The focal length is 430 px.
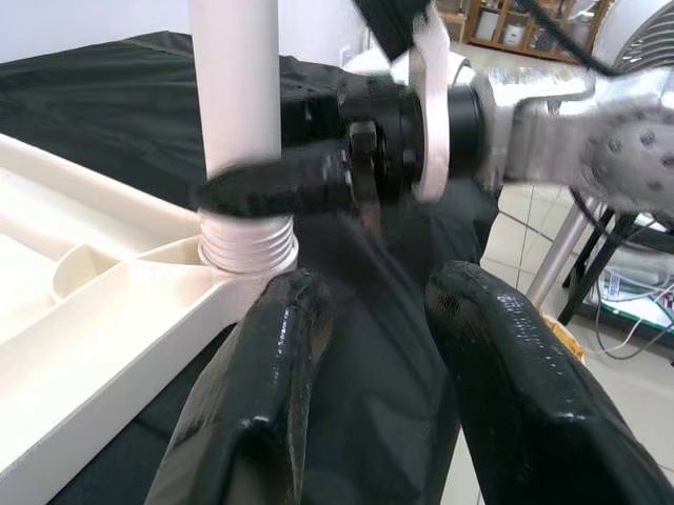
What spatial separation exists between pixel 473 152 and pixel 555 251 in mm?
836

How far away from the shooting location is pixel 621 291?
1102 millimetres

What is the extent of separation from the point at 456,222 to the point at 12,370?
0.304 m

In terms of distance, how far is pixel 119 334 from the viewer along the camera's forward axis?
0.217 metres

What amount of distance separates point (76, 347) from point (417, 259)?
21.8cm

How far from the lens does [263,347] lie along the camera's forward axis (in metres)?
0.065

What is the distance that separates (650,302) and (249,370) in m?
1.292

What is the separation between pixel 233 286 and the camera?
22.3cm

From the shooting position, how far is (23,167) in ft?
1.068

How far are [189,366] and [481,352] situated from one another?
0.182 metres

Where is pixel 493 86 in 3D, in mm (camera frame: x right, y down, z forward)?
(69, -74, 197)

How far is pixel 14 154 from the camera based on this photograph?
1.075 ft

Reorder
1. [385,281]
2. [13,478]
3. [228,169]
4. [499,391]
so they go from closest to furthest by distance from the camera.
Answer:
[499,391] → [13,478] → [228,169] → [385,281]

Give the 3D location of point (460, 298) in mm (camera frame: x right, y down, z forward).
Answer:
(22, 10, 81)

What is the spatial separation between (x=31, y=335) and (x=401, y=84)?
0.211 meters

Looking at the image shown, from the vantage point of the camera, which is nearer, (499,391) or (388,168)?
(499,391)

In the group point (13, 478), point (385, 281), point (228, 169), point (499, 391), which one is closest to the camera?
point (499, 391)

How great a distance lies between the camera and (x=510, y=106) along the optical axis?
19.5 centimetres

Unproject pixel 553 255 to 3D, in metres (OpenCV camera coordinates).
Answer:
(0.462, 0.017, 0.945)

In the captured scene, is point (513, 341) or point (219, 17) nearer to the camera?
point (513, 341)

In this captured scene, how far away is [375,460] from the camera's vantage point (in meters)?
0.198

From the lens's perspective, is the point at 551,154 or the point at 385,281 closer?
the point at 551,154

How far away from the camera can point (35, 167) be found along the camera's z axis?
12.57 inches
